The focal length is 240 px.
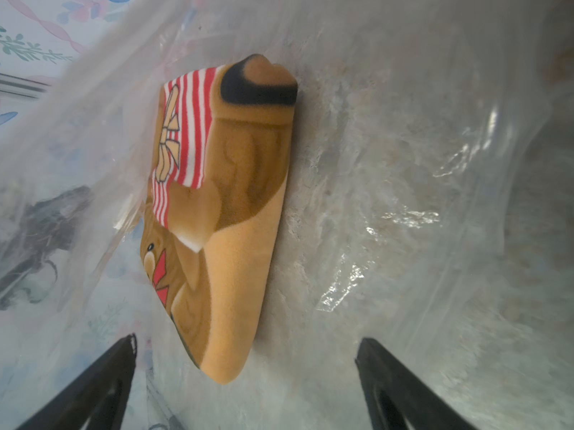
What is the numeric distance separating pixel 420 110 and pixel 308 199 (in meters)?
0.10

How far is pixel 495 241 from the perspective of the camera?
0.15 m

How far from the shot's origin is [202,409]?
0.40 m

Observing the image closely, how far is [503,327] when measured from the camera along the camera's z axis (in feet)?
0.48

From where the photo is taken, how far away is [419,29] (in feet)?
0.56

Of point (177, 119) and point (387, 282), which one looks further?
point (177, 119)

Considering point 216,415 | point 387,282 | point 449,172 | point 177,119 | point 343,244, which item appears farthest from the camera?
point 216,415

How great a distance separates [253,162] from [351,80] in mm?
99

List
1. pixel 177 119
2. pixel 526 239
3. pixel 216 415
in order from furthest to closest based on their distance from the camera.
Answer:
1. pixel 216 415
2. pixel 177 119
3. pixel 526 239

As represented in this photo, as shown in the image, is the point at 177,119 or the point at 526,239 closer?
the point at 526,239

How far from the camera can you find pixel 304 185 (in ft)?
0.78

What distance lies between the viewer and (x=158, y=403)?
569 millimetres

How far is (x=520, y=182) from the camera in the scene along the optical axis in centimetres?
14.2

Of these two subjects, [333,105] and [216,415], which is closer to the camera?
[333,105]

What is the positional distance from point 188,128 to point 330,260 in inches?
8.39

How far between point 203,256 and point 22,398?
633 mm

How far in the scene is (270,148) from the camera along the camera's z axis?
0.21 m

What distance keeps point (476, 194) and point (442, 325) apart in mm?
77

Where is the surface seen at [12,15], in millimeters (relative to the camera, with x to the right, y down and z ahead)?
(-483, -330, 357)

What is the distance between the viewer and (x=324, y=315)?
0.736 feet

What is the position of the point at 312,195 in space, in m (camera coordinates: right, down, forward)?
(0.022, -0.017, 0.230)

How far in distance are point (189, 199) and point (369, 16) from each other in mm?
235

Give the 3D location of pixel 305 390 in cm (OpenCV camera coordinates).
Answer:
(1.6, 16.0, 24.0)
